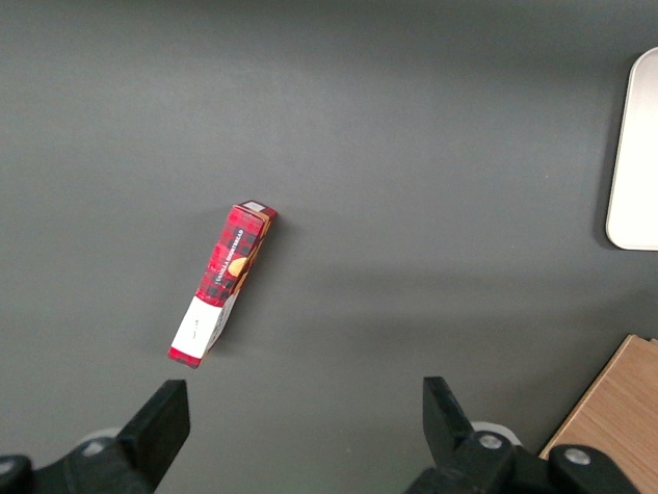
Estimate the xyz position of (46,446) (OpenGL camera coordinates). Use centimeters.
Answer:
(-43.7, -30.9, -62.1)

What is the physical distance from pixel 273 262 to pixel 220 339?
0.146 m

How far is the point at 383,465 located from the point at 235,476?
0.767ft

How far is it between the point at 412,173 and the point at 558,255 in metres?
0.244

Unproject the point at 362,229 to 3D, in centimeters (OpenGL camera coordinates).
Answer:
(4.7, 2.5, -56.4)

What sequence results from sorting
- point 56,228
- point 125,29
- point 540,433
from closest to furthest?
point 125,29 → point 56,228 → point 540,433

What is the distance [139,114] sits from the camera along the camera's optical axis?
21.15 inches

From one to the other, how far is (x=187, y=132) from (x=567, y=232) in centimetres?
54.4

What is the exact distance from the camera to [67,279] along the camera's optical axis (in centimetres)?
57.2

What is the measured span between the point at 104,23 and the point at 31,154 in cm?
19.9

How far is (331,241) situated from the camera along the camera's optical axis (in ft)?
1.860

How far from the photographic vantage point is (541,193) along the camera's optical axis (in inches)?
21.96

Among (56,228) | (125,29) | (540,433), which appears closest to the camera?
(125,29)

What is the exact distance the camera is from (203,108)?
536 millimetres

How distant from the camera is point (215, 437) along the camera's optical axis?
0.617m

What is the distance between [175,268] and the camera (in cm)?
57.1

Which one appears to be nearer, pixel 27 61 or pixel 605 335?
pixel 27 61

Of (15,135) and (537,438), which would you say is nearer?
(15,135)

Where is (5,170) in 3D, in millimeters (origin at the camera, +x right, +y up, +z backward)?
(-429, 102, -538)

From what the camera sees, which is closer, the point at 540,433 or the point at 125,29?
the point at 125,29

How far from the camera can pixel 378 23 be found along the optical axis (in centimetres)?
52.0

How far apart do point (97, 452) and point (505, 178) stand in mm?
566

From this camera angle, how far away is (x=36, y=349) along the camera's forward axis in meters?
0.589
